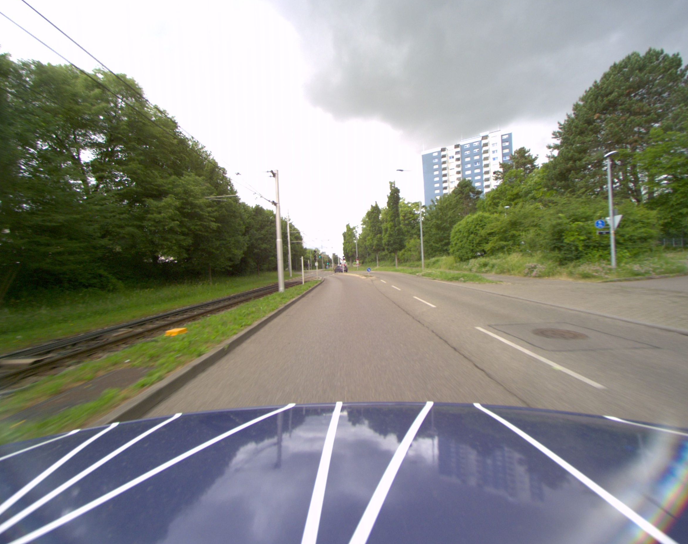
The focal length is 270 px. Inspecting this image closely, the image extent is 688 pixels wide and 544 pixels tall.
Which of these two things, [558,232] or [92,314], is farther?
[558,232]

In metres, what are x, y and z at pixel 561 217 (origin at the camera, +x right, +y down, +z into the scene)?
(12.03, -3.01, 15.03)

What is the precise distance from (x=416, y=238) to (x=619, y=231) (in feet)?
120

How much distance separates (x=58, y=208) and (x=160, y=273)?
1429 cm

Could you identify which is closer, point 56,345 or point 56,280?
point 56,345

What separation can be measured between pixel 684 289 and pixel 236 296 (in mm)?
21858

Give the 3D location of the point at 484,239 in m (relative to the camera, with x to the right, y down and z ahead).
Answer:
(13.87, -3.22, 26.67)

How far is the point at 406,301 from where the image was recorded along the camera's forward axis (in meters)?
11.2

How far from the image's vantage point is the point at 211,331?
6.58m

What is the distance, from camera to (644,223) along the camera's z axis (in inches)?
576

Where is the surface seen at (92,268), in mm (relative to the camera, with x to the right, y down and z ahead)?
(-16862, -260, 17657)

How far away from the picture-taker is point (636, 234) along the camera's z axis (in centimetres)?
1386

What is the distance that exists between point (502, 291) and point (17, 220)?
71.4 ft

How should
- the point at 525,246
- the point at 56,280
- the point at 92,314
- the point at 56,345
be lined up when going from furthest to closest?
1. the point at 525,246
2. the point at 56,280
3. the point at 92,314
4. the point at 56,345

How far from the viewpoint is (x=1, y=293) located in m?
13.2

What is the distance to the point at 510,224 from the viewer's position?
23522 mm

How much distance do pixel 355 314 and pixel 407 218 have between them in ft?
156

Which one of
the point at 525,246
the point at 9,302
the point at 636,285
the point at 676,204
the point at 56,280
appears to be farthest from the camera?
the point at 676,204

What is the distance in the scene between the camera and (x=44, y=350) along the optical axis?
6926 millimetres

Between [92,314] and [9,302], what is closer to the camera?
[92,314]

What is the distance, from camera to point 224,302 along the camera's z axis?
1504 cm

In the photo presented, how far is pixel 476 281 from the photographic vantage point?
16592 millimetres

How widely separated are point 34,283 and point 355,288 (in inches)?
740
